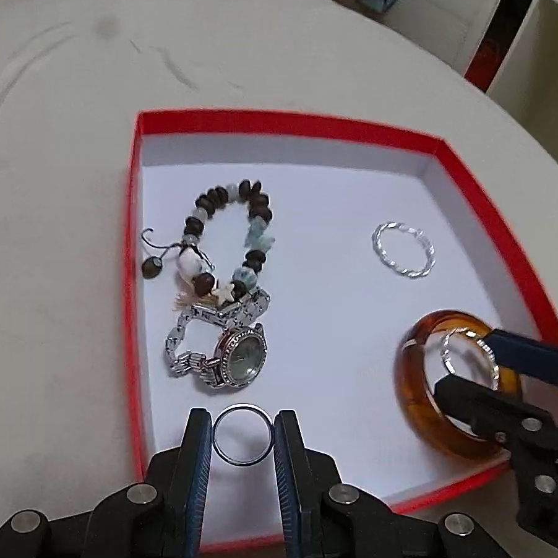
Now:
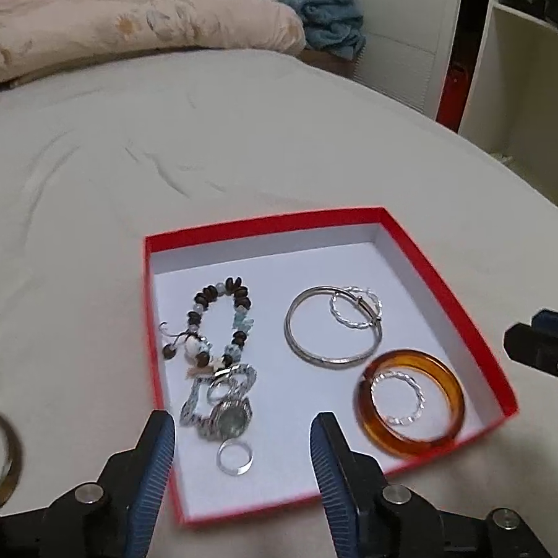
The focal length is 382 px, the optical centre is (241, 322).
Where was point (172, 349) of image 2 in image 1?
[157, 264]
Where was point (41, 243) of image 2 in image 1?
[9, 126]
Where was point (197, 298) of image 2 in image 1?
[199, 201]
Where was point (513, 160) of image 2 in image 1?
hidden
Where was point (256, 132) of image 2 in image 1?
[282, 45]
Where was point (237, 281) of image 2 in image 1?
[255, 185]
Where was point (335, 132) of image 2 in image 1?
[370, 63]
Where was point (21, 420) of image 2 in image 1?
out of view
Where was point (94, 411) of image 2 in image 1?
[36, 344]
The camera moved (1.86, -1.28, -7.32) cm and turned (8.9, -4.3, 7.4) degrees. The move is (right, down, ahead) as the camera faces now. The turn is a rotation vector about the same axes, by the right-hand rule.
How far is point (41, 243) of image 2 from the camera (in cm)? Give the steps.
In image 1: (9, 126)
Lens distortion: too large to triangulate
Estimated depth ≈ 32.7 cm
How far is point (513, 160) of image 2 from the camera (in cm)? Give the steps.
In image 1: hidden, so can't triangulate
Estimated depth ≈ 124.0 cm
